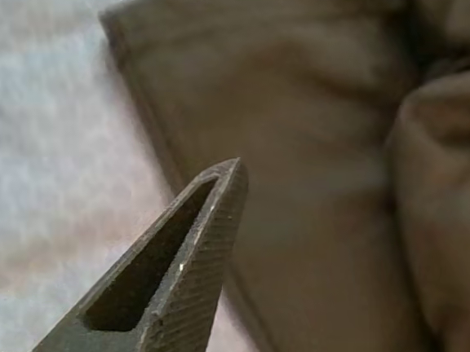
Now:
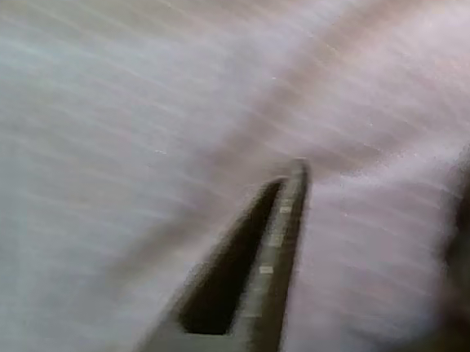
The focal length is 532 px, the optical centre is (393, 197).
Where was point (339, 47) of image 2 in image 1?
out of view
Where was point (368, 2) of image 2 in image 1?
out of view
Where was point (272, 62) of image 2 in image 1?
out of view
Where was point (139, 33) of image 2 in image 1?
out of view
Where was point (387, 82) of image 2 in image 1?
out of view
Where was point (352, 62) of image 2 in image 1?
out of view
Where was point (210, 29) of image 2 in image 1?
out of view
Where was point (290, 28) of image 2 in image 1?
out of view
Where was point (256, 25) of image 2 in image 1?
out of view
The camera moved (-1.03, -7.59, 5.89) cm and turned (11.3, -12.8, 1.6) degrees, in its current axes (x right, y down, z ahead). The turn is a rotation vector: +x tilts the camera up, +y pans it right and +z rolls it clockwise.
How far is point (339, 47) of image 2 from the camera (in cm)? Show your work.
Match in image 1: out of view, so can't triangulate
Depth: about 18.4 cm
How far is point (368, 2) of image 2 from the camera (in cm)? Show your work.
Match in image 1: out of view, so can't triangulate
Depth: about 19.0 cm
